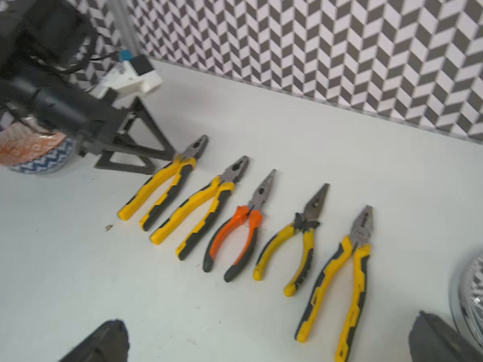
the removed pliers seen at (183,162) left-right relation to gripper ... left
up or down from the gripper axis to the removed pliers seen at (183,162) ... down
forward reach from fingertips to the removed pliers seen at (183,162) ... 0.34m
